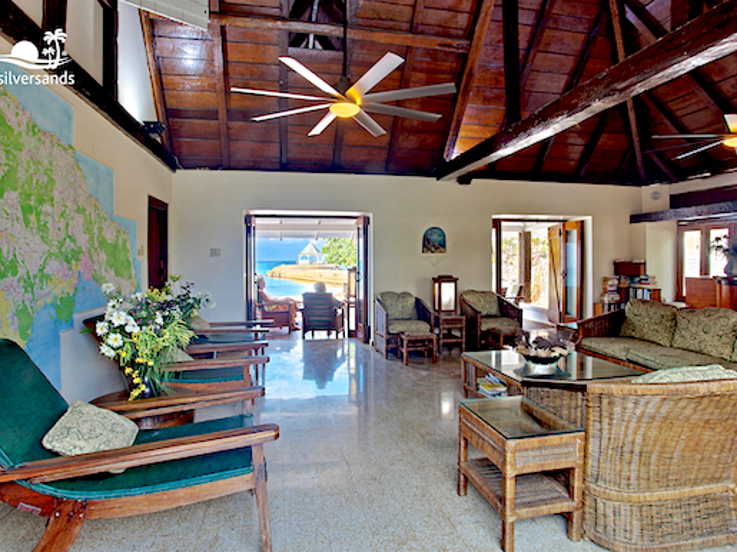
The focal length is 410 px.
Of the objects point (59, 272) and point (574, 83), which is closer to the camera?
point (59, 272)

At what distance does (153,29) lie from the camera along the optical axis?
4812mm

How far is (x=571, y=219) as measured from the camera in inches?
299

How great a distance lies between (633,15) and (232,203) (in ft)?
19.7

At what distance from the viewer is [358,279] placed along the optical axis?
7.22 m

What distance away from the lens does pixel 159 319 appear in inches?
102

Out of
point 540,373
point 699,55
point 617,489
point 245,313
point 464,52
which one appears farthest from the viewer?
point 245,313

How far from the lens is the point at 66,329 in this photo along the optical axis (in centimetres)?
280

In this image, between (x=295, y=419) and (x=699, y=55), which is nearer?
(x=699, y=55)

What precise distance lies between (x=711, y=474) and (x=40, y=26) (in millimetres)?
4560

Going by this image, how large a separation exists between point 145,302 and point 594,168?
7.39 m

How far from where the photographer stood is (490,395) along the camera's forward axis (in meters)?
3.51

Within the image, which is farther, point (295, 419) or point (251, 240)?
point (251, 240)

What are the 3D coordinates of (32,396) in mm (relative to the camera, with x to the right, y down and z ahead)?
(-1595, 573, 1926)

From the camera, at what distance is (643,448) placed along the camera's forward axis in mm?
1837

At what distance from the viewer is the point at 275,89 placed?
5532mm

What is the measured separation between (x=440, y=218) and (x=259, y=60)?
3530 millimetres

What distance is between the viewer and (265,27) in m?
4.72

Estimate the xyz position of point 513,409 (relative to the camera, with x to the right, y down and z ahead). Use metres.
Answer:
(0.83, 0.77, 2.37)

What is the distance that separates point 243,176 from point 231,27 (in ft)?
6.63

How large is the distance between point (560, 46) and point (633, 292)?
4.30 m

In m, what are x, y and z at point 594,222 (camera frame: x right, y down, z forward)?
(4.03, -0.96, 7.38)

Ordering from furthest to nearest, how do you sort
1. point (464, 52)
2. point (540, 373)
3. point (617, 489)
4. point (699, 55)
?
1. point (464, 52)
2. point (540, 373)
3. point (699, 55)
4. point (617, 489)
